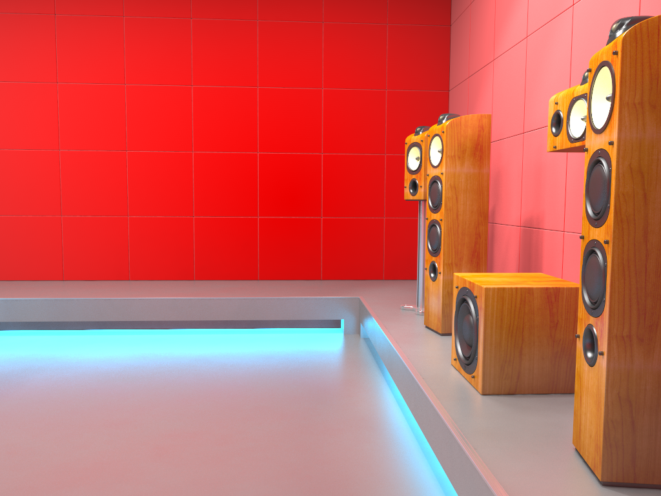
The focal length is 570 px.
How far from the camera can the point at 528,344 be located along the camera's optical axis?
1.88 metres

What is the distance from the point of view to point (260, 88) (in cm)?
441

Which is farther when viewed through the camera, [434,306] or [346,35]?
[346,35]

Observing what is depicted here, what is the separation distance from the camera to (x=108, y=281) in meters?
4.43

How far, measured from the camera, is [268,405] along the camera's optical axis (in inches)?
97.2

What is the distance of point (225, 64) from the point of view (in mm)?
4380

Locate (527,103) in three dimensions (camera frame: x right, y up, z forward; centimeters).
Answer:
(104, 76, 301)

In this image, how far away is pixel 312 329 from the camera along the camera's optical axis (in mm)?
3951

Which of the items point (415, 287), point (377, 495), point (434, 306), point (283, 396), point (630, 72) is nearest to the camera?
point (630, 72)

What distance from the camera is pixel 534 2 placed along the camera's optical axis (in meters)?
2.92

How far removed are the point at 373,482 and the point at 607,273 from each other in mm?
992

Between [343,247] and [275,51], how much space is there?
5.22 feet

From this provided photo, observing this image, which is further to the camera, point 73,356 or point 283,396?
point 73,356

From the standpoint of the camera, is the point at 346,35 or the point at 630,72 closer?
the point at 630,72

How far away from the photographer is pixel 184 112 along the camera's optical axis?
4389mm

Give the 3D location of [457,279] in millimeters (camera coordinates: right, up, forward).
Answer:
(478, -117, 2147)

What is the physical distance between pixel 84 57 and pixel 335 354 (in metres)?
2.96

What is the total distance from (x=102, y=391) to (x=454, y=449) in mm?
1765

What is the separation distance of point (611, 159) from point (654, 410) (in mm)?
558

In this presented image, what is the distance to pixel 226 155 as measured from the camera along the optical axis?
444 centimetres

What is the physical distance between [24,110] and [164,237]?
1.40 m

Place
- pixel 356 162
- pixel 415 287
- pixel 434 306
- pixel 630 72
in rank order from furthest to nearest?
pixel 356 162
pixel 415 287
pixel 434 306
pixel 630 72

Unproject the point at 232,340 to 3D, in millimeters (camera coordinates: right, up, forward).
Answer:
(-624, -583, 3626)
